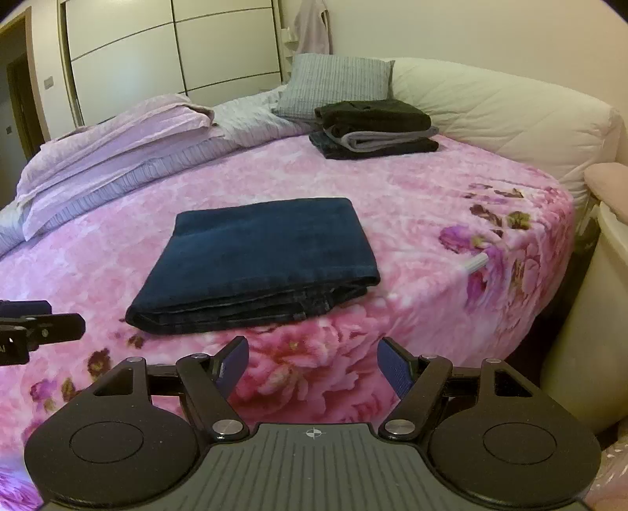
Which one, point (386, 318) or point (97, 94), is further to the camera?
point (97, 94)

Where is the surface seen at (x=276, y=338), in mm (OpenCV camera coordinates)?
(-37, 66, 280)

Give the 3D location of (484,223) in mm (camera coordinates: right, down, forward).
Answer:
(262, -73, 390)

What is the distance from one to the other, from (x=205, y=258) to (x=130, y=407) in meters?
0.32

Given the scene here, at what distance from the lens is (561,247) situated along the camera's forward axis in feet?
1.48

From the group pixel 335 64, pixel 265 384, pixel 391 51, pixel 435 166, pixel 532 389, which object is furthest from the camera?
pixel 391 51

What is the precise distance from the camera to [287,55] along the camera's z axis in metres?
1.71

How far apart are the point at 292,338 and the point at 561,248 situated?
0.59 metres

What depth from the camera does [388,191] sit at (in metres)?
0.52

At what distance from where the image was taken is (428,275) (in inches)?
12.99

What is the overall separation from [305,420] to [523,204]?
0.50 m

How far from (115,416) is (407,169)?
66.8cm

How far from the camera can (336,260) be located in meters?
0.31

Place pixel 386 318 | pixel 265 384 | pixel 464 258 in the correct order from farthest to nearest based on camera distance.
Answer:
pixel 464 258, pixel 386 318, pixel 265 384

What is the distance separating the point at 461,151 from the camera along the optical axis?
672 millimetres

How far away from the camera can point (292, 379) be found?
0.26 metres

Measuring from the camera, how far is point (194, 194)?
64.7 centimetres

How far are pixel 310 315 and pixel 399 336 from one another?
0.10 metres

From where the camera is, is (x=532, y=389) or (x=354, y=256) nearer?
(x=532, y=389)

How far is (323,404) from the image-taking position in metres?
0.29

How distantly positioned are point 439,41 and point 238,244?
1106mm

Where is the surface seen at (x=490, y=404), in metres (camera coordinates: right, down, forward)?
(0.045, 0.034, 0.059)

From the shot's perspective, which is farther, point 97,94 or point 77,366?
point 97,94
